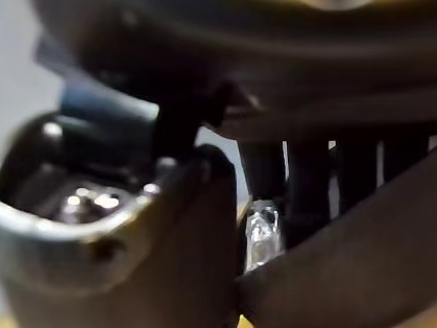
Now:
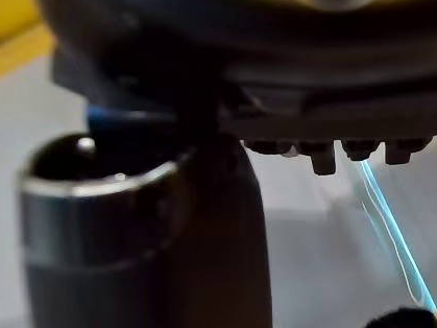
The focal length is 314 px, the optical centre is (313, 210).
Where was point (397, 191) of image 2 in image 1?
hidden
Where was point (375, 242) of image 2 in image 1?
hidden
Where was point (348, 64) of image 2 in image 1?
on the gripper
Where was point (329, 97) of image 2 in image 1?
on the gripper
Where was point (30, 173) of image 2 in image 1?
on the gripper
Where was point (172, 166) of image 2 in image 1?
moved
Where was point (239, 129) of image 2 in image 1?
on the gripper
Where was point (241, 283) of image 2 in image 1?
on the gripper
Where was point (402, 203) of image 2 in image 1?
hidden
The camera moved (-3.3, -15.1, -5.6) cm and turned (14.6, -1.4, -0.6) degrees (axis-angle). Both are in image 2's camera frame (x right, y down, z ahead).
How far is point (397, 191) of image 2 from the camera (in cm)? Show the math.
Match in image 1: hidden, so can't triangulate
Estimated depth ≈ 82.5 cm
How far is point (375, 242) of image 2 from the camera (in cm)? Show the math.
Match in image 1: hidden, so can't triangulate
Estimated depth ≈ 83.9 cm
